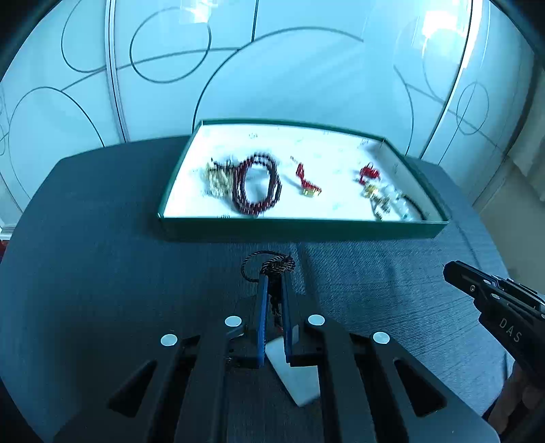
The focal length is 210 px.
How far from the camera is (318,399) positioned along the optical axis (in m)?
0.109

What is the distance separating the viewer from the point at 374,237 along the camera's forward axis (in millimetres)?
205

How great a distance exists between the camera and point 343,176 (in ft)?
0.916

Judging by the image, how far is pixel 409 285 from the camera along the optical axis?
17.8cm

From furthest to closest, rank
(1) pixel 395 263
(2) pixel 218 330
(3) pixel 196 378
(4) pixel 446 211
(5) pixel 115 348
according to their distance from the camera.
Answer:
1. (4) pixel 446 211
2. (1) pixel 395 263
3. (5) pixel 115 348
4. (2) pixel 218 330
5. (3) pixel 196 378

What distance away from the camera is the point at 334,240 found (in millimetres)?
202

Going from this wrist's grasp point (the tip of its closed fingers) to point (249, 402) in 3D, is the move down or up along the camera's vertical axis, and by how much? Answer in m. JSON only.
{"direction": "down", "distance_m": 0.085}

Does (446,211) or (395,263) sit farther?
(446,211)

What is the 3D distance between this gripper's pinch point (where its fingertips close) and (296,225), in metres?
0.062

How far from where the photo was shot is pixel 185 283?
15.7cm

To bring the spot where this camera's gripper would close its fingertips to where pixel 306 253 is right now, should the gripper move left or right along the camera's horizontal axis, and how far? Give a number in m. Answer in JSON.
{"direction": "right", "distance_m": 0.030}

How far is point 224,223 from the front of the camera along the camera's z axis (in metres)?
0.166

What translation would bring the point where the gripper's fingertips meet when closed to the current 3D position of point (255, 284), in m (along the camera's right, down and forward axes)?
(-0.015, 0.011, 0.034)

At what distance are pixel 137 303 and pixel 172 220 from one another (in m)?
0.078

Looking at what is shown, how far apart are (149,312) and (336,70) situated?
43.2 cm

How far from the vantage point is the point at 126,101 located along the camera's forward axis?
266 mm

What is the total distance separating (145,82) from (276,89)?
0.240m

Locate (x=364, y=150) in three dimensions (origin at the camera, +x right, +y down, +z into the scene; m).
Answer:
(0.168, -0.145, 0.345)

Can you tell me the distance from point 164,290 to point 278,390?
0.118 m

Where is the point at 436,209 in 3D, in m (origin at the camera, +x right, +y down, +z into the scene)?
(0.224, -0.026, 0.223)

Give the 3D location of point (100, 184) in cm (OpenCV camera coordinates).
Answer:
(-25.6, -6.4, 22.1)

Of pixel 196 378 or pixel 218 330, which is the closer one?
pixel 196 378

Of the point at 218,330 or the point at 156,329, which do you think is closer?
the point at 218,330

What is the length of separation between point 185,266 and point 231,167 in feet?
0.402

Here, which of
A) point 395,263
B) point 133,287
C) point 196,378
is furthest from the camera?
point 395,263

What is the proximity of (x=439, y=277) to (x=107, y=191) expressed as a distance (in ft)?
1.436

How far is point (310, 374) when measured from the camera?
4.82 inches
